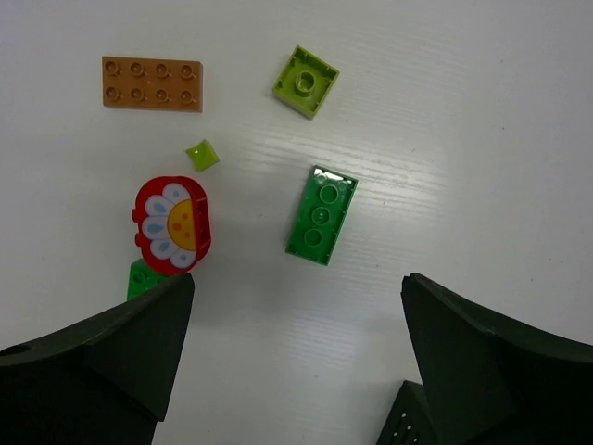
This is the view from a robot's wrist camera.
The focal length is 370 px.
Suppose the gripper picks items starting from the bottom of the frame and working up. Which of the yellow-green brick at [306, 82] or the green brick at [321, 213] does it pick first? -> the green brick
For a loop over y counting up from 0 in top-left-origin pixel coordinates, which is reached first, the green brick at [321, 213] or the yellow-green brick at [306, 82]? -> the yellow-green brick
